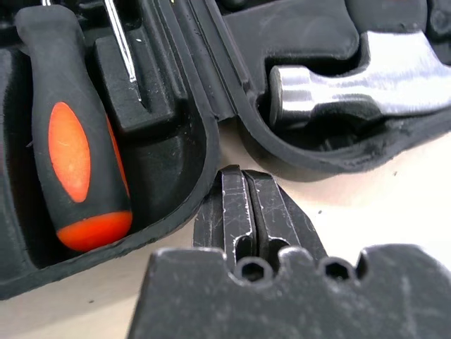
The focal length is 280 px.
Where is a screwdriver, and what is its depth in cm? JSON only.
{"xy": [77, 158], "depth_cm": 8.9}
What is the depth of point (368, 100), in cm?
9.9
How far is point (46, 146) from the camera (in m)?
0.09
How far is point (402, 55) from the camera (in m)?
0.10
